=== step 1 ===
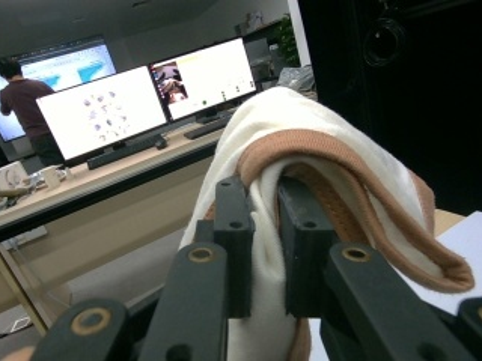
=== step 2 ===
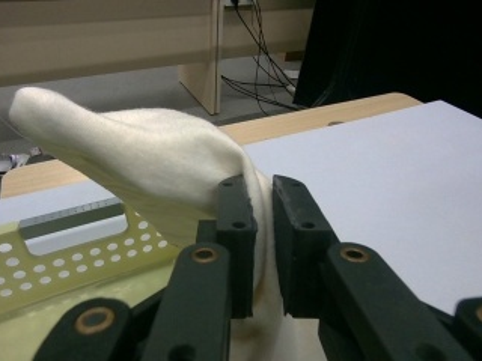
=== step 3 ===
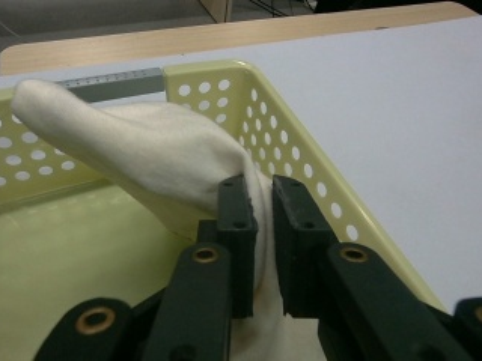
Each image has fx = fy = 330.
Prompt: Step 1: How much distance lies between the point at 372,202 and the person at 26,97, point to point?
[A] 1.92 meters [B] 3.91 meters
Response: B

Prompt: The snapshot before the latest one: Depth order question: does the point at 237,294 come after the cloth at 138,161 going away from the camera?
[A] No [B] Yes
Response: A

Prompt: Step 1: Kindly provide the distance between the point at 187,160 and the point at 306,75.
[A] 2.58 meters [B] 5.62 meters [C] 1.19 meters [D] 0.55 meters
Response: C

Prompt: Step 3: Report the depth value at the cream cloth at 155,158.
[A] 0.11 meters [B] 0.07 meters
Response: A

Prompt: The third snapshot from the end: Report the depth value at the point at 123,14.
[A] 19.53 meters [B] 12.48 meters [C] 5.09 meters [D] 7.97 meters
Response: C

